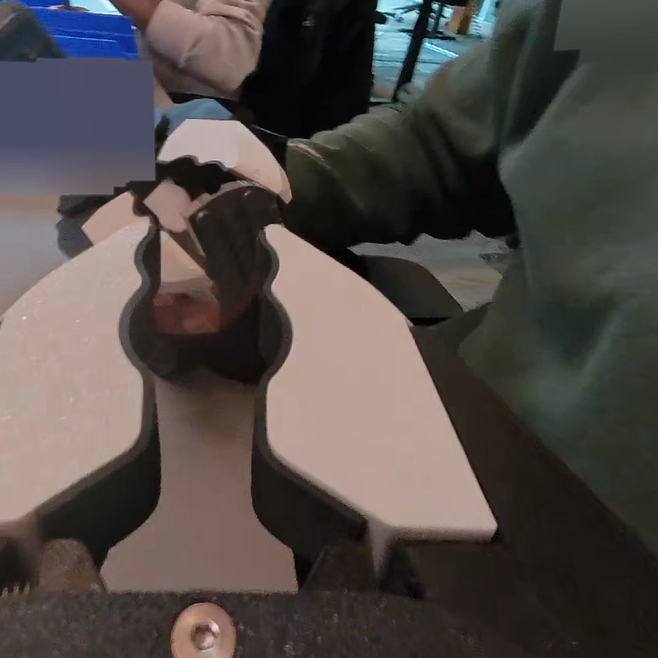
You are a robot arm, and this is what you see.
Can you tell how far the sleeve at column 405, row 182 is from the camera (cm)? Say it as you would aloud.
Answer:
forty-three centimetres
Judge whether the spot at column 206, row 386 lies more than 10 centimetres away from the camera. (yes/no)
Answer:
yes
What distance is the spot at column 450, row 127 from the camera at (cm)? Say it as you would aloud.
Answer:
forty-one centimetres
distance from camera to the spot at column 290, row 298 (cm)? Say it as you would aloud.
Answer:
ten centimetres
Distance of the spot at column 188, row 31 from the lens (cm)? Say it as you would aloud.
Answer:
seventy-six centimetres
Of the spot at column 427, row 59 and the spot at column 275, row 602, which lies nearer to the camera?
Answer:
the spot at column 275, row 602
Estimate depth: the spot at column 172, row 355. Measure in cm. Say it as you would aloud.
Answer:
thirty-two centimetres
